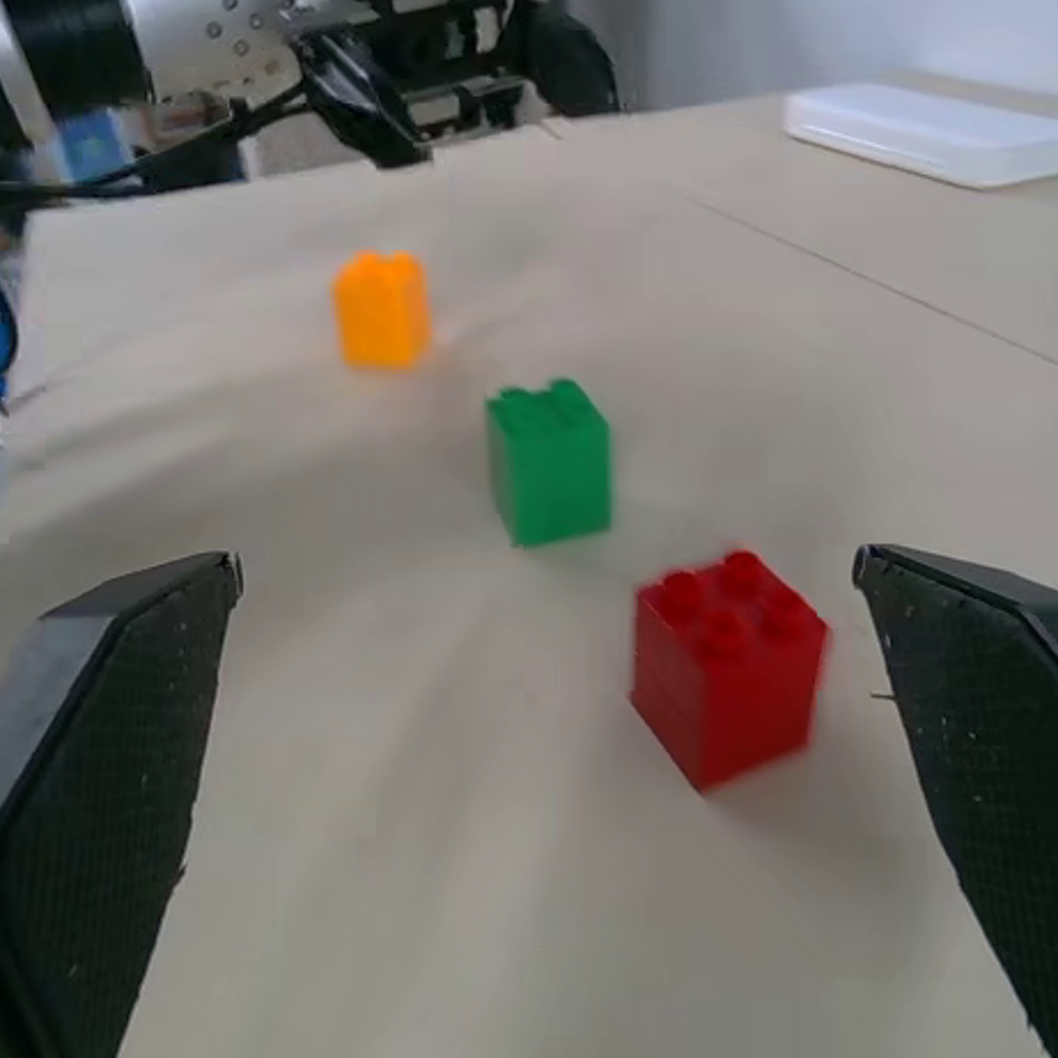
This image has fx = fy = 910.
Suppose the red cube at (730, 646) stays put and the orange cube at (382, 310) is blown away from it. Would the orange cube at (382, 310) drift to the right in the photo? no
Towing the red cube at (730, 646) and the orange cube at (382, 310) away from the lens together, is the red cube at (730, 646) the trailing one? yes
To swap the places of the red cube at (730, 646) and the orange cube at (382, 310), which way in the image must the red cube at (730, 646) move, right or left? left
